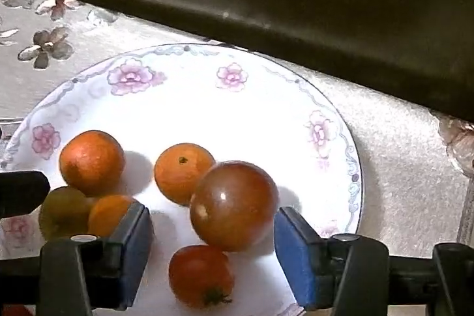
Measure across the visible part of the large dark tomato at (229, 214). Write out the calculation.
Physical size ≈ 4.0 cm
Endpoints: (216, 248), (250, 163)
Size in the image = sqrt((250 - 216)^2 + (248 - 163)^2) = 92 px
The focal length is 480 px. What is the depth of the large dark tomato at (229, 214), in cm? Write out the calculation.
Depth = focal length * physical size / size in the image = 480 * 4.0 / 92 = 20.9 cm
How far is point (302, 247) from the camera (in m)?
0.10
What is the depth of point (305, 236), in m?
0.11
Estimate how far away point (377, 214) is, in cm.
23.7
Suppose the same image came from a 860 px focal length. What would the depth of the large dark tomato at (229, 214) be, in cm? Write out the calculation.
Depth = focal length * physical size / size in the image = 860 * 4.0 / 92 = 37.4 cm
